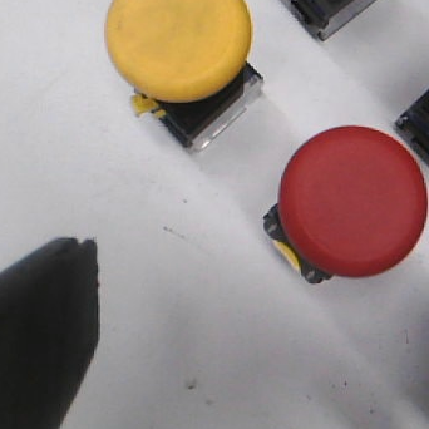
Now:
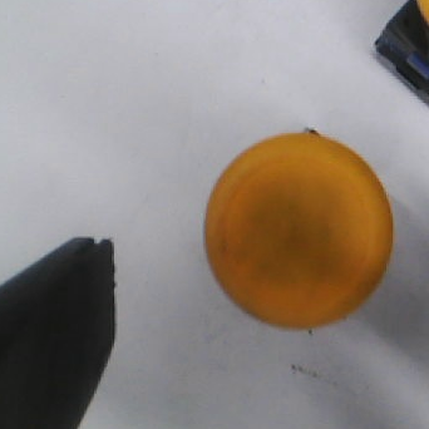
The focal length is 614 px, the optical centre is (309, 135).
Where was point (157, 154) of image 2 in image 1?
[81, 40]
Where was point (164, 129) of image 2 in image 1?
[92, 21]
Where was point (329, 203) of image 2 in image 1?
[205, 11]
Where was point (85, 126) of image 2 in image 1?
[24, 7]
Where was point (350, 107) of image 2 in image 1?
hidden
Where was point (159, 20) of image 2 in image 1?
out of view
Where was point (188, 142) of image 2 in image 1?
hidden
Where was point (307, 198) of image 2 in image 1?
[190, 5]
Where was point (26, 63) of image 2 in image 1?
out of view
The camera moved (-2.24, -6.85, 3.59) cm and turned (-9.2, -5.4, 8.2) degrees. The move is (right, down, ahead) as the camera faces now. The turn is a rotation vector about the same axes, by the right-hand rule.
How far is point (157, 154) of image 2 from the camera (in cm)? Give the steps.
In image 1: (81, 40)
Lens distortion: small
Corrected for the turn = (81, 40) rotated by (9.2, 5.4, -8.2) degrees = (120, -29)
Parallax in y = -29 − 154 = -183 px
Pixels from centre = -29 − 135 = -164 px
Depth = (focal length × move down − pixels from centre × move ahead) ÷ parallax = (614 × (-6.85) − (-164) × 3.59) ÷ (-183) = (-4205.9 − (-588.76)) ÷ (-183) = -3617.14 ÷ (-183) = 19.8 cm
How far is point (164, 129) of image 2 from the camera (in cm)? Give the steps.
In image 1: (92, 21)
Lens distortion: small
Corrected for the turn = (92, 21) rotated by (9.2, 5.4, -8.2) degrees = (127, -51)
Parallax in y = -51 − 129 = -180 px
Pixels from centre = -51 − 135 = -186 px
Depth = (focal length × move down − pixels from centre × move ahead) ÷ parallax = (614 × (-6.85) − (-186) × 3.59) ÷ (-180) = (-4205.9 − (-667.74)) ÷ (-180) = -3538.16 ÷ (-180) = 19.7 cm
